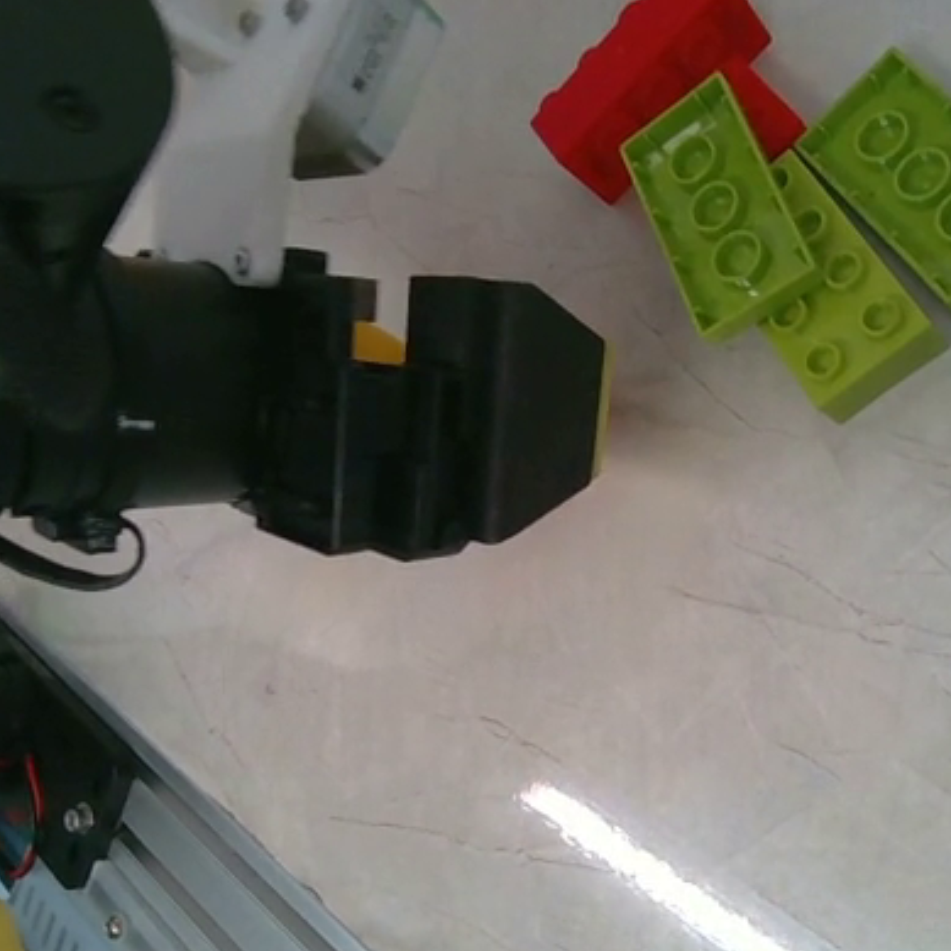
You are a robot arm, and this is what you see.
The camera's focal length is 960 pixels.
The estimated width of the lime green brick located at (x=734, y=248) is 3 cm.
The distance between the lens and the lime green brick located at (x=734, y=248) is 25 cm.
